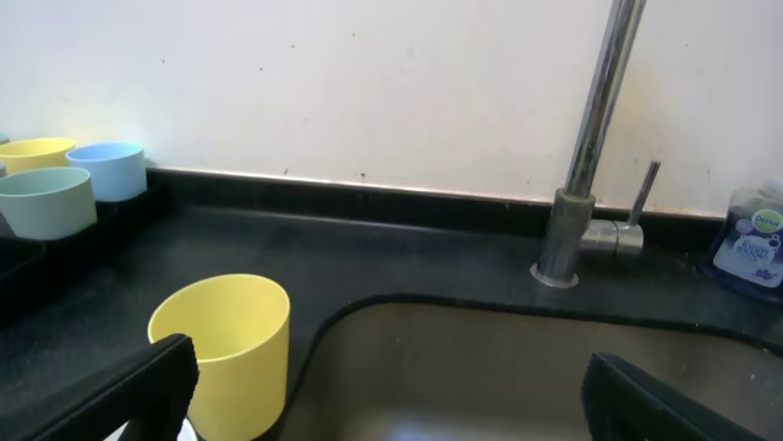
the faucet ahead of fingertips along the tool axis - 26 cm
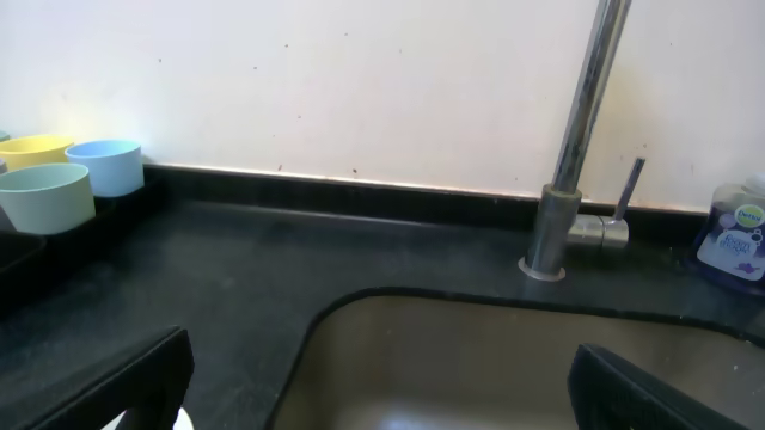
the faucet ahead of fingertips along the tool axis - 26 cm
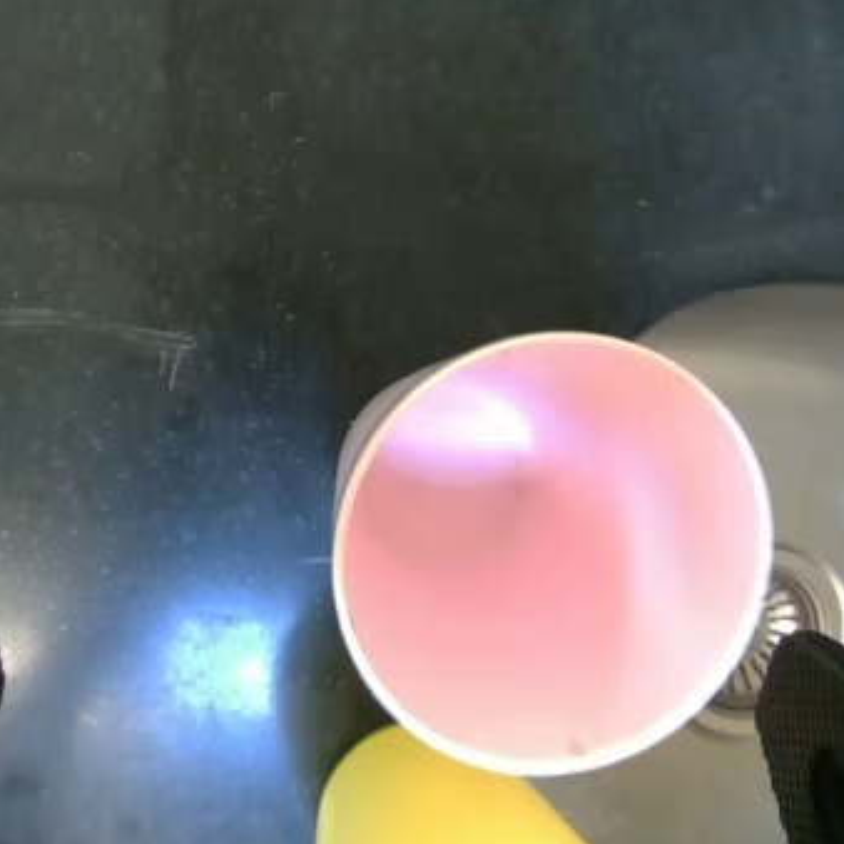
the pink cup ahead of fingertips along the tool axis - 12 cm
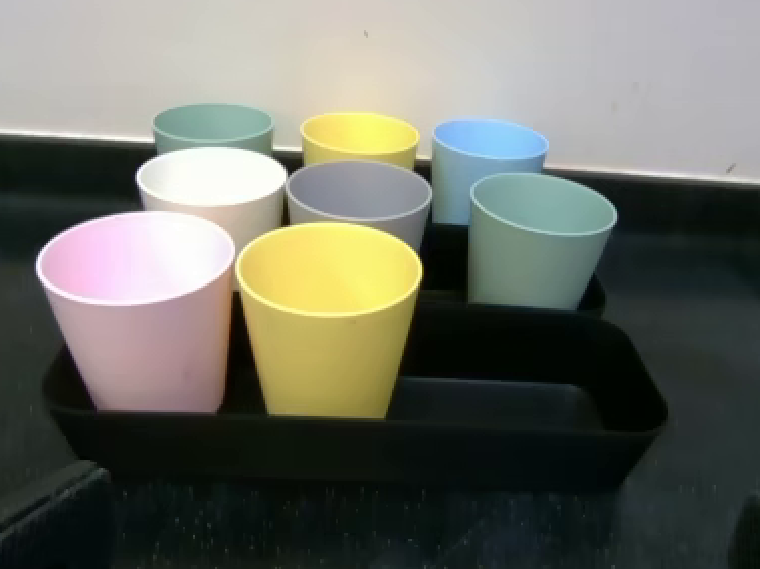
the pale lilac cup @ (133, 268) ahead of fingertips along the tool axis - 19 cm
